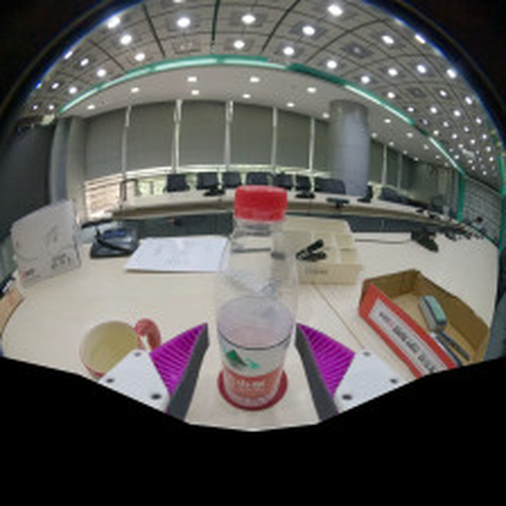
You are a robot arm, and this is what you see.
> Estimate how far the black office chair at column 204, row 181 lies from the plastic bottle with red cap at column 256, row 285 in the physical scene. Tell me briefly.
Roughly 469.3 centimeters.
